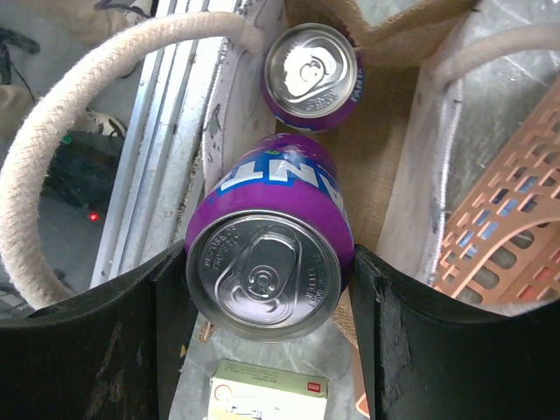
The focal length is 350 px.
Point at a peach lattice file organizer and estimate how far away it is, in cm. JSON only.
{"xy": [493, 231], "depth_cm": 23.8}
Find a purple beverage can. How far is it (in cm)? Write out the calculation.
Position in the image: (269, 241)
Edge pixels: (187, 261), (347, 220)
Span in the image = sqrt((347 - 187)^2 + (261 - 220)^2) = 165 px
Physical span: about 5.8 cm
Distance = focal length * physical span / span in the image = 350 * 5.8 / 165 = 12.3 cm
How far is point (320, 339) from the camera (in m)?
0.345
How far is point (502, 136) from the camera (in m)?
0.299
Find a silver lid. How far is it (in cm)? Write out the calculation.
Position in the image: (263, 273)
Edge pixels: (187, 277), (339, 277)
Span in the image = 339 - 187 = 152 px
Physical span: about 5.3 cm
Distance = focal length * physical span / span in the image = 350 * 5.3 / 152 = 12.2 cm
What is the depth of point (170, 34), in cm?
12.9
